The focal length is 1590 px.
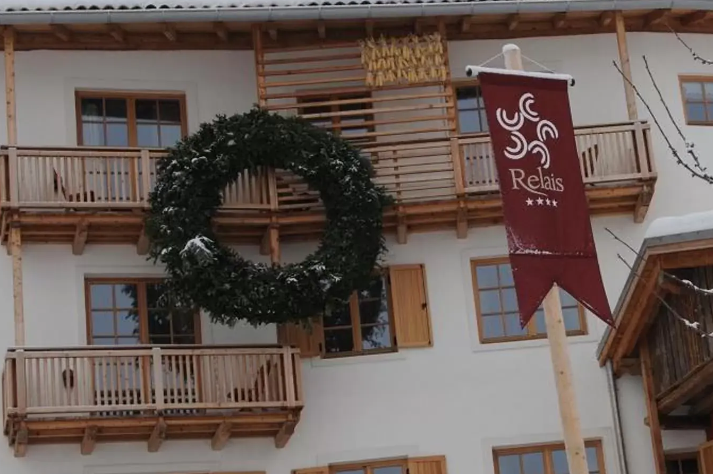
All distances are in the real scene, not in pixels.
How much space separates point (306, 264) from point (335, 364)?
193 cm

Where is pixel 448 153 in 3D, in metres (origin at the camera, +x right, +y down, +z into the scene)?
(1.35, -1.23, 23.48)

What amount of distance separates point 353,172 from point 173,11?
3.47 metres

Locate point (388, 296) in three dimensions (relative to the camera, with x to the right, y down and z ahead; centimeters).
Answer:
(48, 89, 2359)

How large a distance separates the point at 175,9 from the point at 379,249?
177 inches

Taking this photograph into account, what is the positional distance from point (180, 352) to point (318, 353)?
2.17 meters

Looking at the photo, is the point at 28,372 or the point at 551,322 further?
the point at 28,372

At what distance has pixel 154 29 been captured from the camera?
2391 centimetres

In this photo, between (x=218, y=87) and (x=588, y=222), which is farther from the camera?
(x=218, y=87)

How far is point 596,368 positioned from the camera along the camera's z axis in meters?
22.9

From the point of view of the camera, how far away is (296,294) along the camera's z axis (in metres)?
21.7

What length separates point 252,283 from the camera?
21692 mm

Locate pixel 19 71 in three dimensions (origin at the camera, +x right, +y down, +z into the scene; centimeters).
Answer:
(-488, -241, 2398)

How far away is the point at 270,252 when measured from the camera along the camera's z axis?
23155mm

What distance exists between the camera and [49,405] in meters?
21.2

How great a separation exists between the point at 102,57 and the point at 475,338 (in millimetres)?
6984

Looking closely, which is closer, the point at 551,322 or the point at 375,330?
the point at 551,322

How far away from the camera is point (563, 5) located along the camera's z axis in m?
23.9

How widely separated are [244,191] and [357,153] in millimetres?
1710

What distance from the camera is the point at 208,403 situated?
70.5ft

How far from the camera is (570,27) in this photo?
24752 mm
